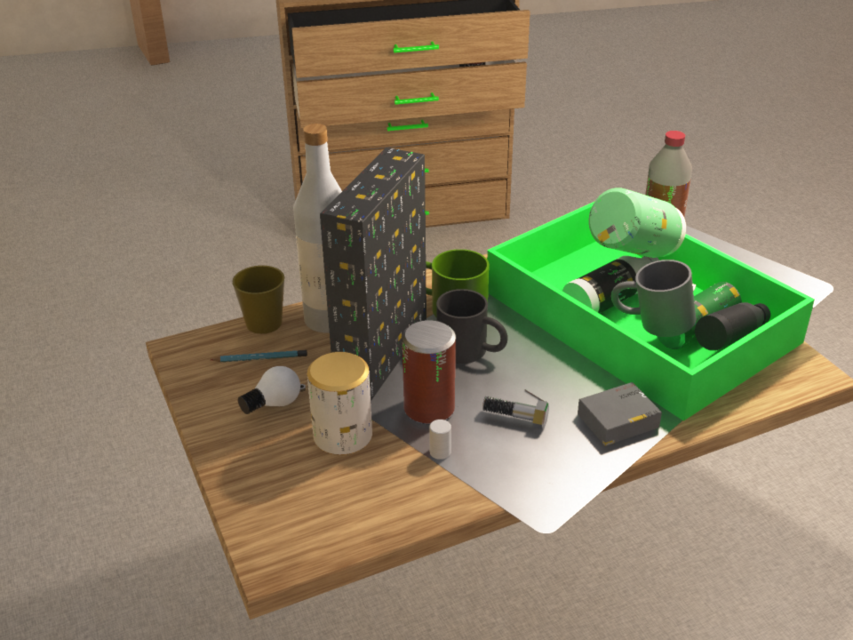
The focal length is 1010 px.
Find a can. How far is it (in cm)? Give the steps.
Pixel: (340, 403)
Edges: (337, 352), (342, 454)
Apparent size = √((342 − 337)² + (454 − 352)²) = 102 px
True size ≈ 12.6 cm
Depth = focal length × true size / apparent size = 1010 × 12.6 / 102 = 124.8 cm
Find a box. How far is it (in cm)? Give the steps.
Pixel: (377, 260)
Edges: (372, 162), (374, 396)
Apparent size = √((374 − 372)² + (396 − 162)²) = 234 px
True size ≈ 30.4 cm
Depth = focal length × true size / apparent size = 1010 × 30.4 / 234 = 131.2 cm
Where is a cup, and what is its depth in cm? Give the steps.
Pixel: (260, 305)
Edges: (258, 266), (258, 333)
Apparent size = 333 − 266 = 67 px
True size ≈ 9.8 cm
Depth = focal length × true size / apparent size = 1010 × 9.8 / 67 = 147.7 cm
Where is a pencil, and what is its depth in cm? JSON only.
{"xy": [260, 356], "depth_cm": 139.5}
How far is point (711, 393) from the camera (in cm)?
130.2
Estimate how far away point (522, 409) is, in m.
1.27
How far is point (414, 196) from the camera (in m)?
1.31
